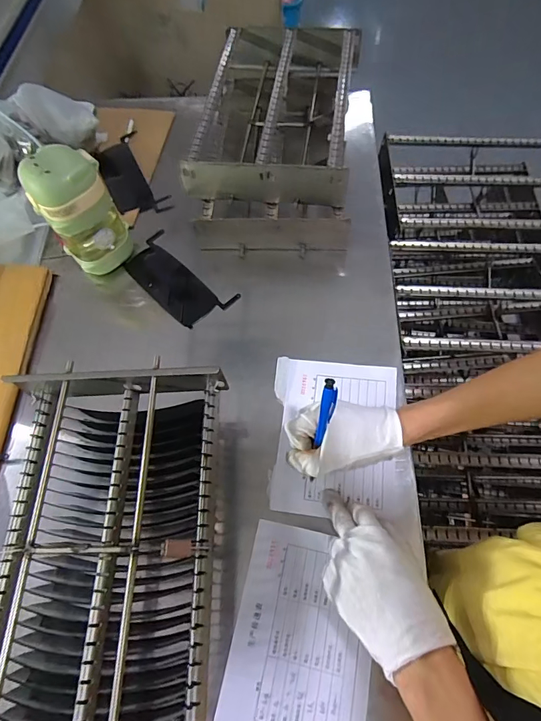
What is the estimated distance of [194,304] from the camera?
628 millimetres

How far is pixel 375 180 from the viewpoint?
0.630 metres

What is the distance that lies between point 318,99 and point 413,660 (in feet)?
2.496

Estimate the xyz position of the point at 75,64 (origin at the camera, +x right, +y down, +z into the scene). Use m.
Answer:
(-0.792, -1.206, 1.677)

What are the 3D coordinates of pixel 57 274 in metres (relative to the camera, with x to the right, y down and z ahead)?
(-0.309, -0.125, 0.597)

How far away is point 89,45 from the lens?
5.359ft

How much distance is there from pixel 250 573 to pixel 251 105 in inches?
28.48

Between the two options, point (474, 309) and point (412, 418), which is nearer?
point (412, 418)

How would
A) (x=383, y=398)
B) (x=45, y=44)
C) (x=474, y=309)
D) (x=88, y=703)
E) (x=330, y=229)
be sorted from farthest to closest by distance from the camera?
(x=45, y=44) → (x=474, y=309) → (x=330, y=229) → (x=383, y=398) → (x=88, y=703)

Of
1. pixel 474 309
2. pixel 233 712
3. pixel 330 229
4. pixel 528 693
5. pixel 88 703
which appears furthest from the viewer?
pixel 474 309

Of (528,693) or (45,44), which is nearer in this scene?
(528,693)

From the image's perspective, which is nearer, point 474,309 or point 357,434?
point 357,434

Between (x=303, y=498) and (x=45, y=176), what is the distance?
450 mm

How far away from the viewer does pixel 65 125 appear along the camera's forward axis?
0.625 metres

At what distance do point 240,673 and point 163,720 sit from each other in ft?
0.250

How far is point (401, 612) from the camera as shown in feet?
1.024

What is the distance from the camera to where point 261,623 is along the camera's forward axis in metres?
0.387

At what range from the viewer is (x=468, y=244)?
0.593m

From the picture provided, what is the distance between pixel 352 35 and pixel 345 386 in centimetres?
53.0

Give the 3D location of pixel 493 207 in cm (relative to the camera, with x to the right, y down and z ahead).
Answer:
(36.8, -25.3, 68.1)

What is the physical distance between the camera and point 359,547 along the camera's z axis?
0.353 m

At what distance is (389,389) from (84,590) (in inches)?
14.31

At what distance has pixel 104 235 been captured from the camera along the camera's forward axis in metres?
0.540
